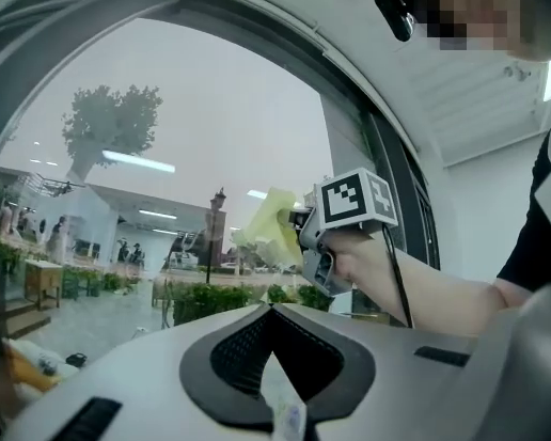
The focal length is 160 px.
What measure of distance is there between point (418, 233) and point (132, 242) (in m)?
1.30

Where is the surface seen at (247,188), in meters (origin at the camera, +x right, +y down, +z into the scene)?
(-0.099, -0.114, 0.559)

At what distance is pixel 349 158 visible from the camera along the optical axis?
3.204 feet

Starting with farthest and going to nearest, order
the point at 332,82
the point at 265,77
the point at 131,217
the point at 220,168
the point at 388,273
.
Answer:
the point at 332,82
the point at 265,77
the point at 220,168
the point at 131,217
the point at 388,273

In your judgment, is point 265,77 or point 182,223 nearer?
point 182,223

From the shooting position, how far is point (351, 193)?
18.1cm

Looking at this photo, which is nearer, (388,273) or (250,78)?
(388,273)

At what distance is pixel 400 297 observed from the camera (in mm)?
151

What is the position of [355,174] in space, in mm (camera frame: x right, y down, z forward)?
(97, -56, 183)

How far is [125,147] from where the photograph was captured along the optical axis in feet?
1.18

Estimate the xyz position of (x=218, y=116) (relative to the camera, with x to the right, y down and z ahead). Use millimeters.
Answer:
(-218, -407, 549)

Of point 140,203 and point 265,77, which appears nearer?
point 140,203

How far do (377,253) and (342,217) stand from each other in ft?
0.21

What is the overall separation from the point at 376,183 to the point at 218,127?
583mm

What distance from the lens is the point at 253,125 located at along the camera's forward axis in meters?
0.63

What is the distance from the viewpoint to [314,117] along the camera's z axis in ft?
2.86

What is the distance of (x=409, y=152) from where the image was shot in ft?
3.41

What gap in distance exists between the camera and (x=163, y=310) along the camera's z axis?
371mm

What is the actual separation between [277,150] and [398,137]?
100.7 cm

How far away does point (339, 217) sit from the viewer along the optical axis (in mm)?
185

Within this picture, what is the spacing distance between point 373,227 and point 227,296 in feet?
1.49

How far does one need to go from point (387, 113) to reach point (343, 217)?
1065 millimetres

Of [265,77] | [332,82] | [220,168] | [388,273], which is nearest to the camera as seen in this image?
[388,273]
